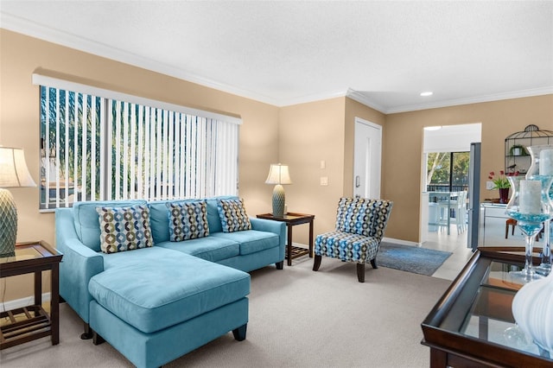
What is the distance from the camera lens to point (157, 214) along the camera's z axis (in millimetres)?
3258

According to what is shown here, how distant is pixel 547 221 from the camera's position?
155cm

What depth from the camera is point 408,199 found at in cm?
552

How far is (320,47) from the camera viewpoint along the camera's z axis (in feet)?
9.92

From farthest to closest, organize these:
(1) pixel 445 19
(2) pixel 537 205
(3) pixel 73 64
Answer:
(3) pixel 73 64 > (1) pixel 445 19 > (2) pixel 537 205

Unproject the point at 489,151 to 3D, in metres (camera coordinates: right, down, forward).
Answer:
(3.12, -0.48, 4.61)

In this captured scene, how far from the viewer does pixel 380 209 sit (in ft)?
12.5

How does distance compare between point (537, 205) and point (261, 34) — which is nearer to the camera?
point (537, 205)

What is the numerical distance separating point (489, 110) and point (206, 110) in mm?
4084

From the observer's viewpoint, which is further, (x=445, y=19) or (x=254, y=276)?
(x=254, y=276)

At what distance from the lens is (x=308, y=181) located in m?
4.99

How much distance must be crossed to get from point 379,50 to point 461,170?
6.92m

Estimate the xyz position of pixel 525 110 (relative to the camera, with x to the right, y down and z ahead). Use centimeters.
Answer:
(345, -102, 434)

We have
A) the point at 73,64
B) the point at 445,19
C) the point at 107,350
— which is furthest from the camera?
the point at 73,64

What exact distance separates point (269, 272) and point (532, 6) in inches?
133

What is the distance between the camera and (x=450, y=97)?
475 centimetres

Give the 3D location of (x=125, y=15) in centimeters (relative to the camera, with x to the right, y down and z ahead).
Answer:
(-119, -133, 247)

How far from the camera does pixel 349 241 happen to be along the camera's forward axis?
355 cm

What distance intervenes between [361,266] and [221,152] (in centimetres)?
238

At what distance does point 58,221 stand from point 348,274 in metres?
3.03

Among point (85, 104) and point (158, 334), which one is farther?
point (85, 104)

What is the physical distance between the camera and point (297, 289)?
3.19m

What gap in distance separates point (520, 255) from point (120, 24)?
3493mm
